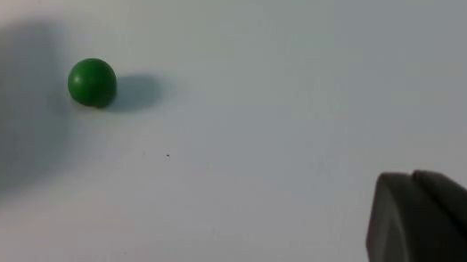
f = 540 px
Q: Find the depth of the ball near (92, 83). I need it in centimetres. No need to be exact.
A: Close to 47 cm.
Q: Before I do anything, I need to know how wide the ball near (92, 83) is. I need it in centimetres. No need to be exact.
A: Maybe 4 cm.
